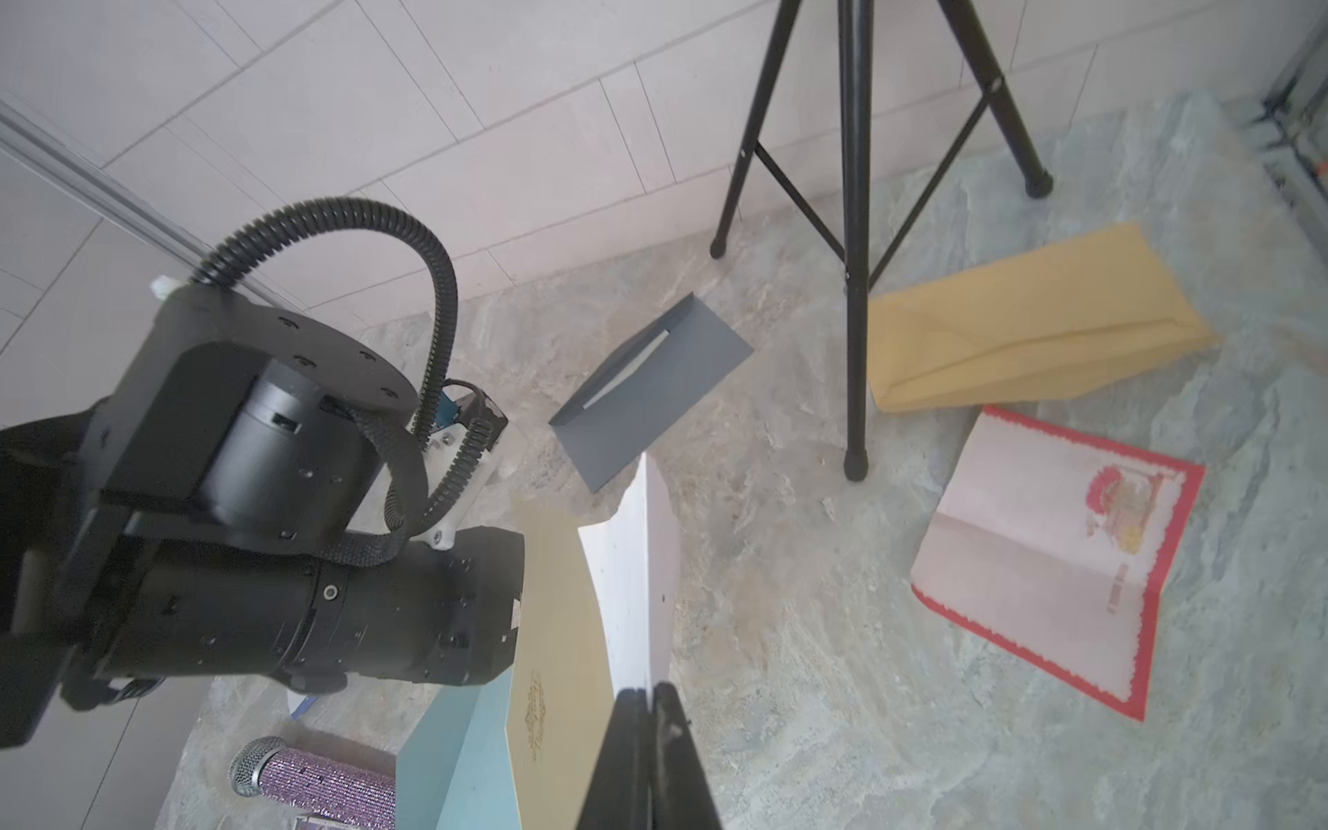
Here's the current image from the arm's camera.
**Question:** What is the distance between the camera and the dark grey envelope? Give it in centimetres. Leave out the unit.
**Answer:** 52.2

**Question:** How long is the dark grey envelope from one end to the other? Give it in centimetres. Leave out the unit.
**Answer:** 22.4

